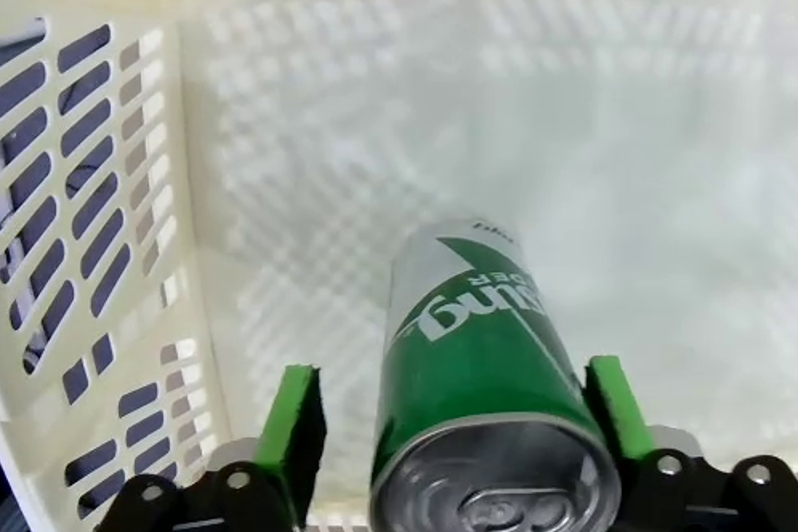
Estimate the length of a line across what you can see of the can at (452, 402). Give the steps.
Physical size ≈ 4.5 cm
Edges: (380, 402), (584, 402)
Size in the image = 584 - 380 = 204 px
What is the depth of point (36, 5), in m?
0.113
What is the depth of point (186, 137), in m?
0.211
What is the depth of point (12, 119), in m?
0.107
